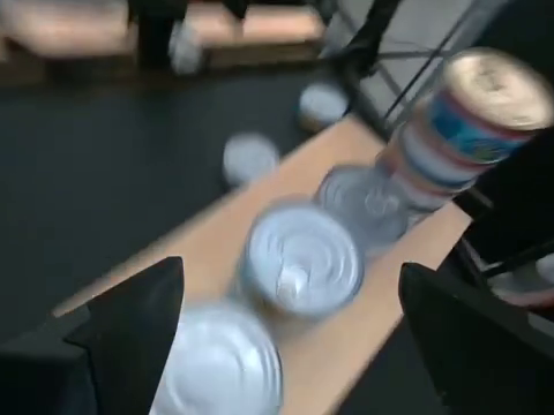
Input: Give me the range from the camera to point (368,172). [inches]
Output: 14 inches
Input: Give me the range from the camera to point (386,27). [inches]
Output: 81 inches
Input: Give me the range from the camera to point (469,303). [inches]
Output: 3 inches
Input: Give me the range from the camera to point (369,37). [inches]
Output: 83 inches
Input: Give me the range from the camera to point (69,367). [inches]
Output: 2 inches
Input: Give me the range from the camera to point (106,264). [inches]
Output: 18 inches
